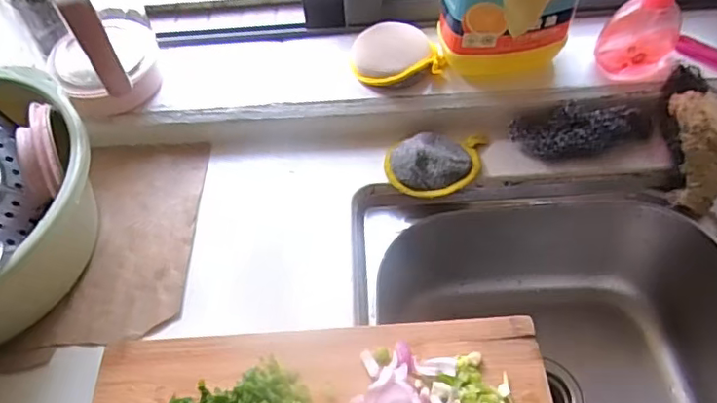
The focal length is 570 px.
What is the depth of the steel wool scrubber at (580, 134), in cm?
65.4
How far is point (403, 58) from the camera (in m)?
0.661
